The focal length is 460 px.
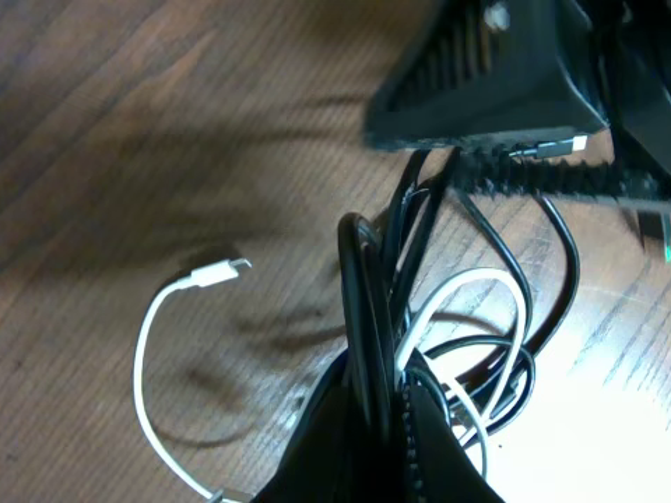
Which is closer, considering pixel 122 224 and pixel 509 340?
pixel 122 224

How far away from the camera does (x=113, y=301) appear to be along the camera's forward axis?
0.20 metres

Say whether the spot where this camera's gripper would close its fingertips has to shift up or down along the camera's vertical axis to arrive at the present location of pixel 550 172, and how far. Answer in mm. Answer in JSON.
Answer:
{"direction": "up", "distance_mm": 59}

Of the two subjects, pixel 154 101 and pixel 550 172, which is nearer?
pixel 550 172

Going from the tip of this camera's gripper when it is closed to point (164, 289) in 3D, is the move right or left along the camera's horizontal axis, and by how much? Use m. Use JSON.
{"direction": "left", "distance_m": 0.082}

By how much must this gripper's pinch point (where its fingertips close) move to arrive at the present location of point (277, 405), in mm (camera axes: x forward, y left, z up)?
(117, 34, -37)

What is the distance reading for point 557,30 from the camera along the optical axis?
0.270 ft

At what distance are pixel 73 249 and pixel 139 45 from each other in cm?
9.2

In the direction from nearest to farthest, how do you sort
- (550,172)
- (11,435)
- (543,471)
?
(550,172), (11,435), (543,471)

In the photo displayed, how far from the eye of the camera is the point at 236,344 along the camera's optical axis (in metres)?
0.21

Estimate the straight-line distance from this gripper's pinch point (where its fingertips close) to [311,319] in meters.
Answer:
0.12

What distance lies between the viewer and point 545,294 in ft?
0.74

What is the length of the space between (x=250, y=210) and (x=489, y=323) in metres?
0.13

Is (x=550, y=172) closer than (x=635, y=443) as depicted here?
Yes

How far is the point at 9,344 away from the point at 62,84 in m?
0.11

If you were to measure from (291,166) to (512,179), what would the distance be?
0.10 m

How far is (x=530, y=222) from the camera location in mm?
226

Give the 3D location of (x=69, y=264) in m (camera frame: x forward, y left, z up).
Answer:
(0.201, 0.111, -0.006)

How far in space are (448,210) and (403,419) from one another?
0.512ft

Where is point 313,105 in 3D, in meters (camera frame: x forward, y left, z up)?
(0.212, 0.010, 0.068)

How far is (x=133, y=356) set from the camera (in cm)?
20.4

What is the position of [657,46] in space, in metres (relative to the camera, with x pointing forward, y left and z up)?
(0.077, -0.059, 0.038)

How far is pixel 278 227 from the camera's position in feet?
0.69

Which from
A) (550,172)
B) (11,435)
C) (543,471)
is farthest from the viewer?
(543,471)

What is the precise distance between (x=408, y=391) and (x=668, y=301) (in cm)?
22.7

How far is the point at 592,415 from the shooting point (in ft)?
0.76

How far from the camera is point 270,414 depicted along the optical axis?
0.21 m
